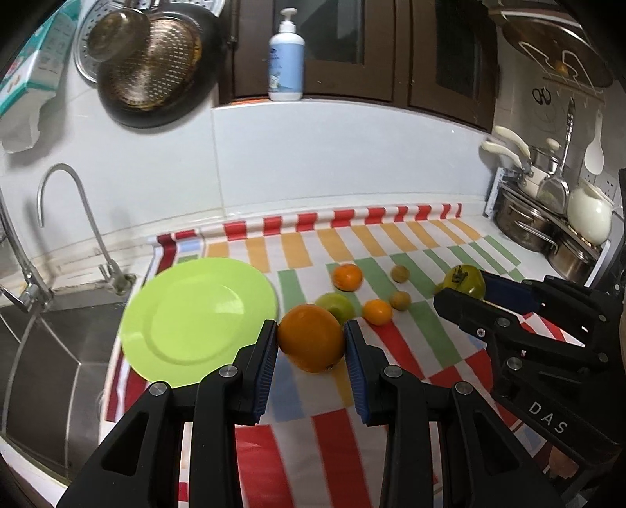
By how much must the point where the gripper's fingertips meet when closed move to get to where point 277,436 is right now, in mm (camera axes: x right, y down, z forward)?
(-31, 125, 51)

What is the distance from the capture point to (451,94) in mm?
421

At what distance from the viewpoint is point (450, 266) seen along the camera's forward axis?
390 millimetres

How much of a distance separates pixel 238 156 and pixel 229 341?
0.979ft

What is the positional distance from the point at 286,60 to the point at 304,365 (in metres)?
0.425

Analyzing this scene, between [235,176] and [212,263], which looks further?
[235,176]

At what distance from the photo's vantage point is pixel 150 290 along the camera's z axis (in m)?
0.303

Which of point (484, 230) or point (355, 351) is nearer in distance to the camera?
point (355, 351)

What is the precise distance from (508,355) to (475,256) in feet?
1.433

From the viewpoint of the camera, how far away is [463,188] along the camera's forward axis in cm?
53.5

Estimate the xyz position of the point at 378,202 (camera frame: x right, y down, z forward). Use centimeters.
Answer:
(14.8, -13.7, 49.2)

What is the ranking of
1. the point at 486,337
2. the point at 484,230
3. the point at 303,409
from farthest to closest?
the point at 484,230, the point at 303,409, the point at 486,337

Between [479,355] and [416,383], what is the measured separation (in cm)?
26.5

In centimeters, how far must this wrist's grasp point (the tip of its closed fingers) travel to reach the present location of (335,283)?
20.4

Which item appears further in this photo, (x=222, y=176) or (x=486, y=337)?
(x=222, y=176)

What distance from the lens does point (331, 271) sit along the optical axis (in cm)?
37.5

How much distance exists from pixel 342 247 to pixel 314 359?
34.0 centimetres

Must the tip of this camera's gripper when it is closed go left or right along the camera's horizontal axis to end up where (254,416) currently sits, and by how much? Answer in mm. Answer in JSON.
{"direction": "left", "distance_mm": 18}

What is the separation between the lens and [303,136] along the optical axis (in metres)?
0.376

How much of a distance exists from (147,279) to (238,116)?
1.041 ft

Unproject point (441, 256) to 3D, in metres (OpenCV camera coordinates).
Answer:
(0.254, -0.018, 0.415)

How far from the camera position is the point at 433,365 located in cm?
23.8

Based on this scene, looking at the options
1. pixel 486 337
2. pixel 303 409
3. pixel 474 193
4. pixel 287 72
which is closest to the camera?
pixel 486 337

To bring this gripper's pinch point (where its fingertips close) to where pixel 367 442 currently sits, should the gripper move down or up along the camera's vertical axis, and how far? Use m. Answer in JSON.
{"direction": "down", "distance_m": 0.131}

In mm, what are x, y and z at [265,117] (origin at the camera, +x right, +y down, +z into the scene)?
(-74, -245, 340)

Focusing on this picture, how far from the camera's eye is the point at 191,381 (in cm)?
20.4

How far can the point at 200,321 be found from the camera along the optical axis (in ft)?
0.931
